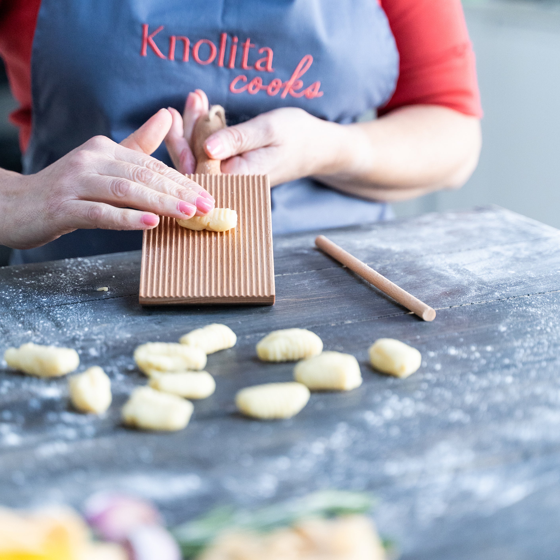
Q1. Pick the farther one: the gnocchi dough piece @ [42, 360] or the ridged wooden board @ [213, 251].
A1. Comparing the ridged wooden board @ [213, 251] and the gnocchi dough piece @ [42, 360], the more distant object is the ridged wooden board.

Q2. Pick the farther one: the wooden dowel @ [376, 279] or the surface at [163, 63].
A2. Comparing the surface at [163, 63] and the wooden dowel @ [376, 279], the more distant object is the surface at [163, 63].

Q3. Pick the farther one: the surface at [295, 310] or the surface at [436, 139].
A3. Comparing the surface at [436, 139] and the surface at [295, 310], the more distant object is the surface at [436, 139].

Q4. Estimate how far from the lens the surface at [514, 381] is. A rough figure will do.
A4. The distance between the camera and the surface at [514, 381] comes out to 46 cm.

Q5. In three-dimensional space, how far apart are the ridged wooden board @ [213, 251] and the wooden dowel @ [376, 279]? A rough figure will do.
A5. The segment joining the ridged wooden board @ [213, 251] and the wooden dowel @ [376, 279] has a length of 10 cm.

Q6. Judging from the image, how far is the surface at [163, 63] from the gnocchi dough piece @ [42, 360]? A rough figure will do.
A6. The actual distance between the surface at [163, 63] and the gnocchi dough piece @ [42, 360] is close to 28 cm.

